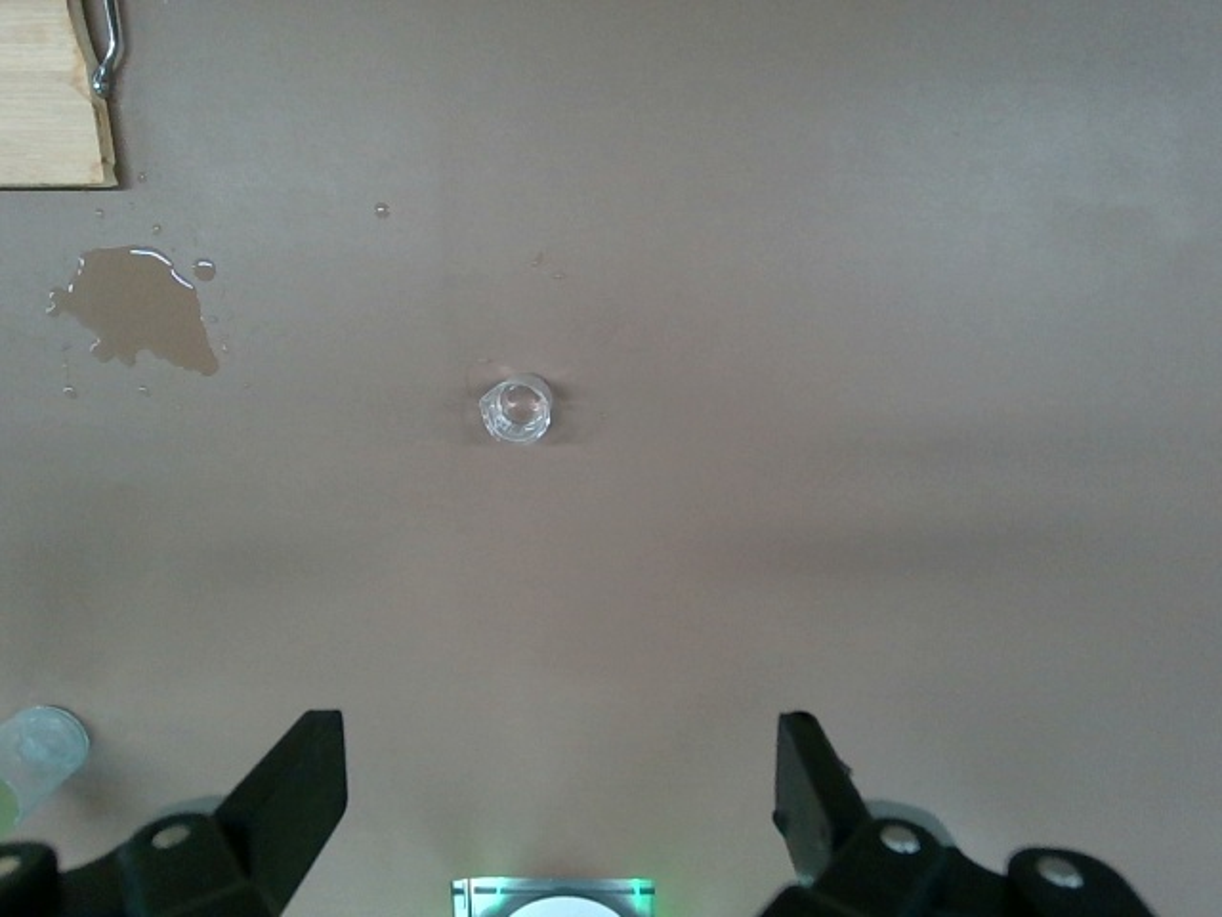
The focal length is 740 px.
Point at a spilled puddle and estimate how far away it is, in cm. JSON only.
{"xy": [128, 295], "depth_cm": 57.2}
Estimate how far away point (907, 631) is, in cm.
65.0
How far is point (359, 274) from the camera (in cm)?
57.0
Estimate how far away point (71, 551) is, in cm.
62.6
